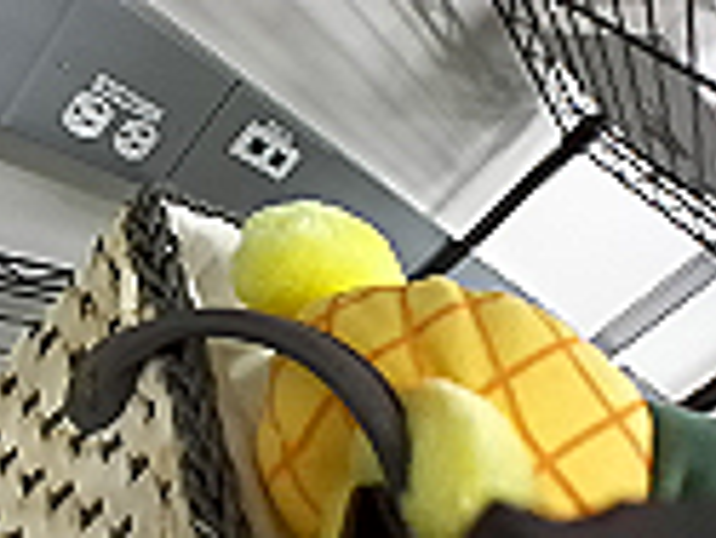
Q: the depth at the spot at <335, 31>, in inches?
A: 19.2 inches
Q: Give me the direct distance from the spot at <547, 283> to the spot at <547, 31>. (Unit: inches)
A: 28.1 inches
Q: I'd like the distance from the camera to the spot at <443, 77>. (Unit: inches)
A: 23.8 inches
